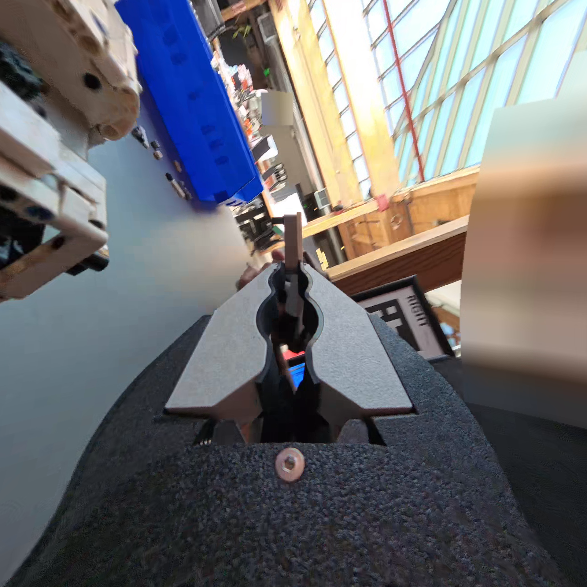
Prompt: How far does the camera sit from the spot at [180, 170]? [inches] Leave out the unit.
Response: 14.5

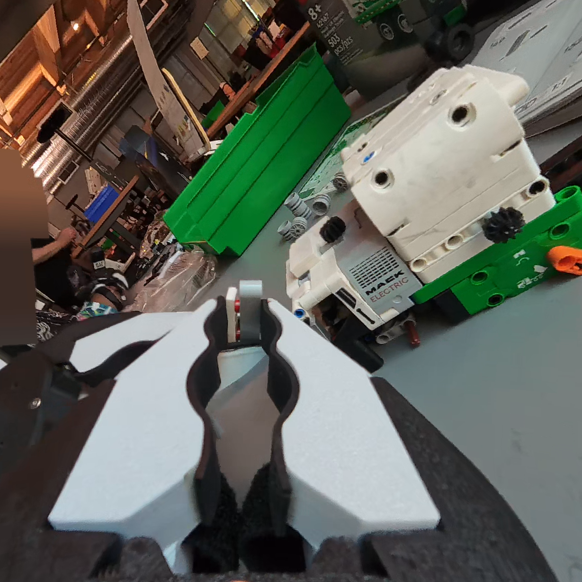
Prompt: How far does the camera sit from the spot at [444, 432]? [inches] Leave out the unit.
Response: 6.5

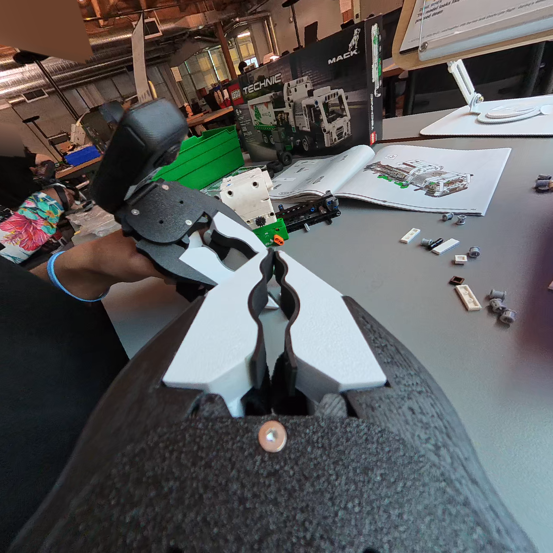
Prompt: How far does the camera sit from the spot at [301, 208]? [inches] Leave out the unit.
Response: 13.0

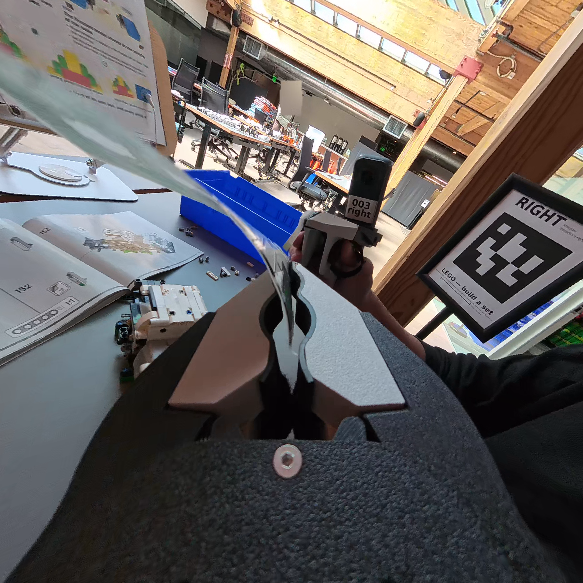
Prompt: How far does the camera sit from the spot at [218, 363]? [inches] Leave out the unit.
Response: 3.0

